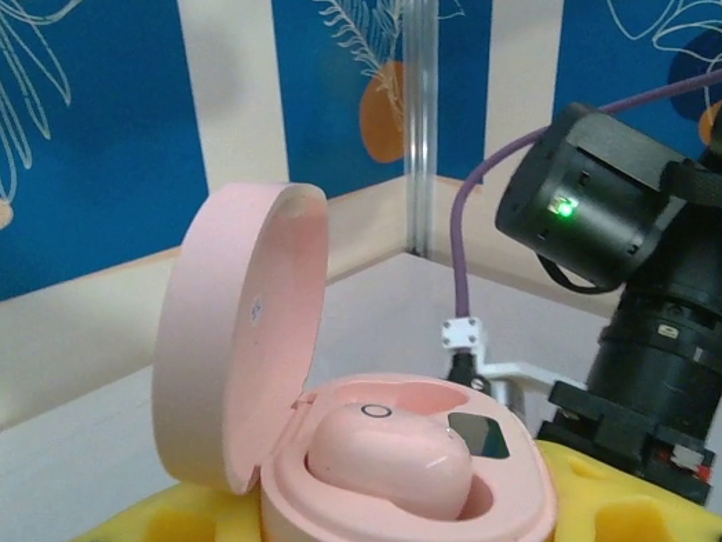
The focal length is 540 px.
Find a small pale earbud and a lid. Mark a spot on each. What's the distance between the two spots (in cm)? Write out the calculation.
Small pale earbud: at (396, 455), depth: about 6.5 cm
Lid: at (240, 317), depth: about 5.5 cm
Gap across the image: about 2.3 cm
Depth gap = 6.5 - 5.5 = 1.0 cm
Straight-line distance = sqrt(gap across the image^2 + depth gap^2) = sqrt(2.3^2 + 1.0^2) = 2.5 cm
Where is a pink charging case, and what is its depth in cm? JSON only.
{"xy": [371, 538], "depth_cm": 5.6}
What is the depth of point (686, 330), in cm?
23.2
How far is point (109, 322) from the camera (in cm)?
62.5
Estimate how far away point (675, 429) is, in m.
0.223
